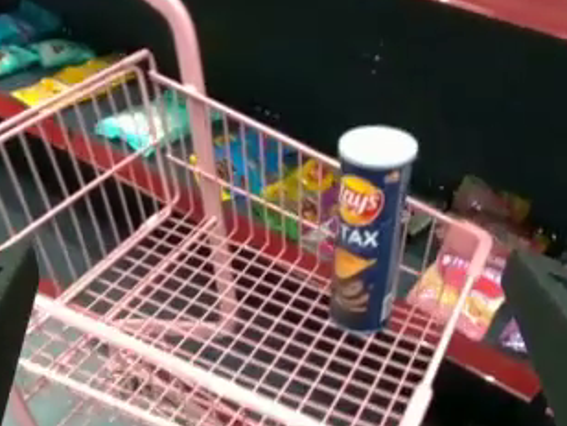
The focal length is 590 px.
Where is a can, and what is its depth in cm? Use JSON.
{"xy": [370, 227], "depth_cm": 54.9}
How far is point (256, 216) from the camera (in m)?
0.925
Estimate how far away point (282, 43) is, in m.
1.041
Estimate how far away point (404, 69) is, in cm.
94.3
